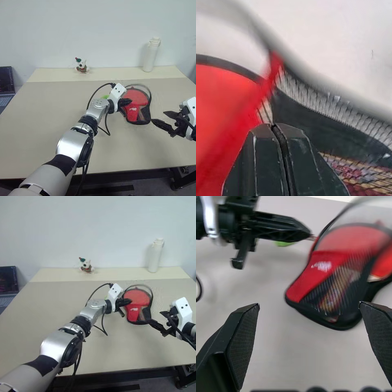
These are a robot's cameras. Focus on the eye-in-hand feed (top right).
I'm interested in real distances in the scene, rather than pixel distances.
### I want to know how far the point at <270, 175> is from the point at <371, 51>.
About 29.2 centimeters

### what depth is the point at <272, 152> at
About 7.2 centimeters

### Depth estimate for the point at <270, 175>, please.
About 6.5 centimeters

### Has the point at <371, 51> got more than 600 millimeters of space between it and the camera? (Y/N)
N

